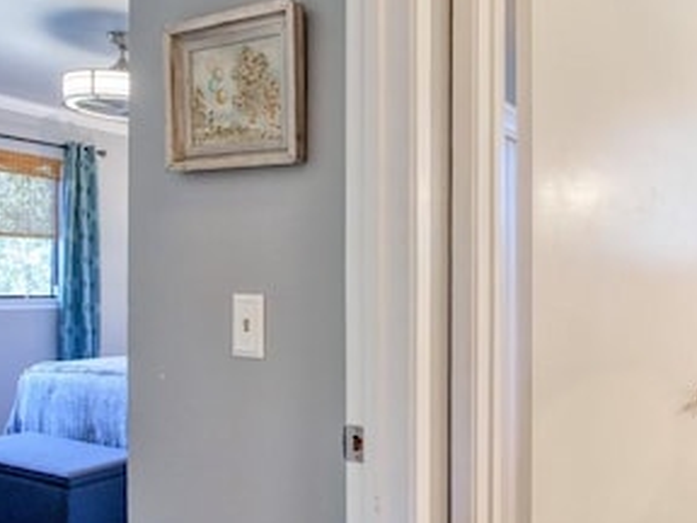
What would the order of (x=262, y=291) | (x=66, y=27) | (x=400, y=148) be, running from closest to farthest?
(x=400, y=148) < (x=262, y=291) < (x=66, y=27)

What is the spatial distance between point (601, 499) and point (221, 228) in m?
0.86

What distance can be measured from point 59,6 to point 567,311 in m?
2.96

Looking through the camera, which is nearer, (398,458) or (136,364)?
(398,458)

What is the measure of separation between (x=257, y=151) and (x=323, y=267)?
9.6 inches

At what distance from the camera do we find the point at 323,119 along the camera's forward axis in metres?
1.29

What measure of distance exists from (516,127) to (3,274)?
477cm

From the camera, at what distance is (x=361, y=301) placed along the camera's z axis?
45.9 inches

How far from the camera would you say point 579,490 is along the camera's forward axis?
4.25 ft

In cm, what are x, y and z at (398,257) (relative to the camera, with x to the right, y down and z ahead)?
(8, -1, 113)

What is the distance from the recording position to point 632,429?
1416 mm

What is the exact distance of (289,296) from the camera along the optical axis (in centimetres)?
133

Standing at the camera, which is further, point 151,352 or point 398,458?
point 151,352

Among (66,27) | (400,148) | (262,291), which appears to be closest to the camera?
(400,148)

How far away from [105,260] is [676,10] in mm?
4892

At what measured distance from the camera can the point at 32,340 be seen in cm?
538

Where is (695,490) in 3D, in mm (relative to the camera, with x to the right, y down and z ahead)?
(802, 527, 1645)

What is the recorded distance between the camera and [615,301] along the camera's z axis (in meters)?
1.37

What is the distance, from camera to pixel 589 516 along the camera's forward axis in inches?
51.8

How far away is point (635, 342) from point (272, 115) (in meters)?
0.82

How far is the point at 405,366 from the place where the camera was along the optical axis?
3.71 feet

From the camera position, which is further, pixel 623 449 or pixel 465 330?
pixel 623 449

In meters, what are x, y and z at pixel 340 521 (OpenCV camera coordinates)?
(-0.01, 0.43, 1.26)
